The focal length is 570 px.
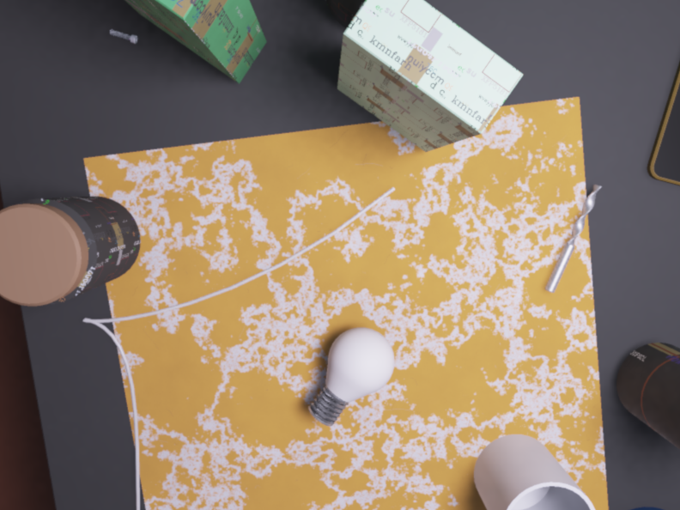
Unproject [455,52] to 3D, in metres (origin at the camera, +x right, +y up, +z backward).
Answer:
(0.061, 0.106, -0.298)

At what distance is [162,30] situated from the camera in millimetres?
460

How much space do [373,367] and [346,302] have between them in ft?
0.227

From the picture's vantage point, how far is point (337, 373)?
0.451 m

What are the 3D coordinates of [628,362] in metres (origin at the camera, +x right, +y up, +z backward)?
(0.248, -0.093, -0.490)

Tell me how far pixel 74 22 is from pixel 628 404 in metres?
0.558

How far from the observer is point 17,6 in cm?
45.5

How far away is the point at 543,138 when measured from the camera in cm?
47.7

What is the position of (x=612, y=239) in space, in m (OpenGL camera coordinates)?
(0.234, 0.014, -0.490)

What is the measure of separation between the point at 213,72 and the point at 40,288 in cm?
21.6

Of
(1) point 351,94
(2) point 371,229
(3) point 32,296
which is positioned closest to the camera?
(3) point 32,296

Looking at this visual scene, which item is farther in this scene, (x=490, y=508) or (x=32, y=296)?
(x=490, y=508)

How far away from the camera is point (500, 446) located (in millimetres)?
495

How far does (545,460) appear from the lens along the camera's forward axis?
46.3cm

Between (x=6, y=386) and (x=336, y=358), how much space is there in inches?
23.56

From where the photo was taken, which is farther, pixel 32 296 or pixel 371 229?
pixel 371 229

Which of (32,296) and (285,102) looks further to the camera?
(285,102)

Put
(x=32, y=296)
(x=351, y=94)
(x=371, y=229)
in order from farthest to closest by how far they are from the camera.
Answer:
(x=371, y=229)
(x=351, y=94)
(x=32, y=296)

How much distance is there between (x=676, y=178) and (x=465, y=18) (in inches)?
8.70

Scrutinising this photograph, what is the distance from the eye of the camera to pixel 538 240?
488mm

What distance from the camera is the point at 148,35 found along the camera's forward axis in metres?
0.460

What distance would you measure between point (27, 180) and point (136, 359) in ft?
0.571

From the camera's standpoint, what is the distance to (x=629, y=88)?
0.474m
